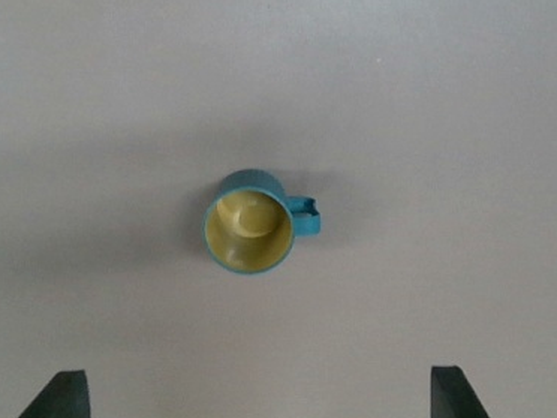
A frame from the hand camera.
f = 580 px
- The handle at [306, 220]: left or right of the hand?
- Right, no doubt.
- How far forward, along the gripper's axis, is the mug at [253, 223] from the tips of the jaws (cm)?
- The mug at [253, 223]: 43.3 cm.
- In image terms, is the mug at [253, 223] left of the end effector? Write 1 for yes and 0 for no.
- 1
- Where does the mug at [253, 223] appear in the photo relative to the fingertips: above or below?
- The mug at [253, 223] appears above the fingertips in the photo.
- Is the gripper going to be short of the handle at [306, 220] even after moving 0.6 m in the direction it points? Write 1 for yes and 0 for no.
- 0
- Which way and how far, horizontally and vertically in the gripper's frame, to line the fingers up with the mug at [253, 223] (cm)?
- Shift 3.1 cm to the left and 4.9 cm down.
